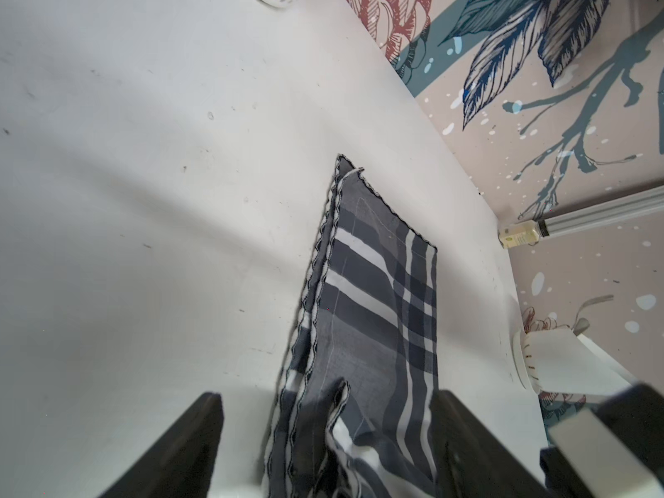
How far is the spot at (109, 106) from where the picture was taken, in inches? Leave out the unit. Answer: 6
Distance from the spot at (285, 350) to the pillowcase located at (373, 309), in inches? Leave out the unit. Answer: 4
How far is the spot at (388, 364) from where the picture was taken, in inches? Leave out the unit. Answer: 10
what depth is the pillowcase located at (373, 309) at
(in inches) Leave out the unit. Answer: 10
